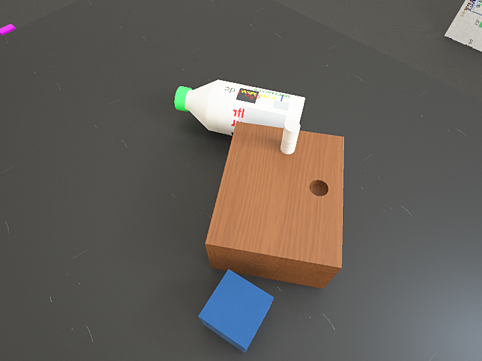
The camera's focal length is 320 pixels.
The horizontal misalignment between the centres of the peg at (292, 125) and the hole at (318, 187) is 2.1in.
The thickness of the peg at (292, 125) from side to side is 0.6in.
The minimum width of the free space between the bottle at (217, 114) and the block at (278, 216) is 0.4in.
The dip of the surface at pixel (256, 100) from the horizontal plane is 14 degrees.
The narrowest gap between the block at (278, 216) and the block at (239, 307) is 0.4in.
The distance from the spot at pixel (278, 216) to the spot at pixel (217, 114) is 6.1in.
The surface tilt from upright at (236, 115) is 37 degrees.
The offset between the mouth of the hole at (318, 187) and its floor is 0.4in.
